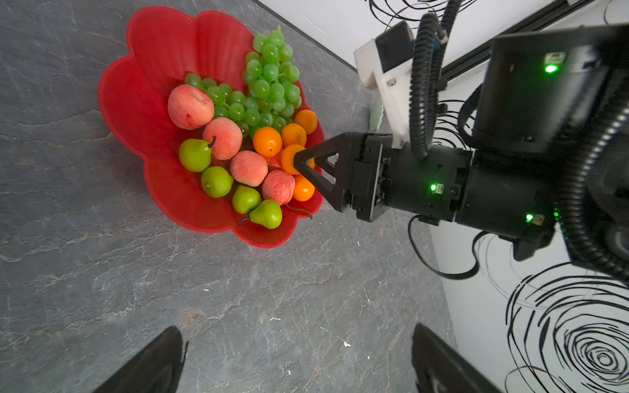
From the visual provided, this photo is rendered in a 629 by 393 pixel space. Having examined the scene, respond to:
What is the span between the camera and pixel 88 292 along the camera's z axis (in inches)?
7.04

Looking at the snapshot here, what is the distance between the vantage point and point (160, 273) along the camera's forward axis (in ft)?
0.711

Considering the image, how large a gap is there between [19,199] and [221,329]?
0.189 m

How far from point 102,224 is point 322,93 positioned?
403mm

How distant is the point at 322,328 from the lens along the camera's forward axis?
1.110ft

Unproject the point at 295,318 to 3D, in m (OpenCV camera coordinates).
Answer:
(-0.025, 0.143, 0.311)

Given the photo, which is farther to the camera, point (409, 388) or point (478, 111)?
point (409, 388)

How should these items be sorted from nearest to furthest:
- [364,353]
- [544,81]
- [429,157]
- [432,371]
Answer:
[432,371]
[544,81]
[429,157]
[364,353]

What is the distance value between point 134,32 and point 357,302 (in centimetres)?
42.1

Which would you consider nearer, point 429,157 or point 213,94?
point 429,157

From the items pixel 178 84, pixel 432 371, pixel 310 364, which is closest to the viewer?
pixel 432 371

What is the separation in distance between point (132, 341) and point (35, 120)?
0.595 ft

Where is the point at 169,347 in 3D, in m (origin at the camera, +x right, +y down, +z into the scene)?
(-0.049, 0.048, 0.081)

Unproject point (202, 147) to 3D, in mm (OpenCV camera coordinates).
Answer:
(-111, -46, 238)

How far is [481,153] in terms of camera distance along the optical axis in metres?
0.187

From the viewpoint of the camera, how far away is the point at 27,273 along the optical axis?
15.9 centimetres

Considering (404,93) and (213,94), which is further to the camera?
(213,94)

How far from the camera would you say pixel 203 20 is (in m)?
0.259

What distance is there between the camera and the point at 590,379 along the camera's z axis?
0.530 metres

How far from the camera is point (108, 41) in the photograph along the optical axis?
231 mm

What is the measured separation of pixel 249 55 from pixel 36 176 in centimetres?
23.1

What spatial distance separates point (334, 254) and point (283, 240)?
0.494 ft

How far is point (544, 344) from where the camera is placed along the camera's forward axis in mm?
576
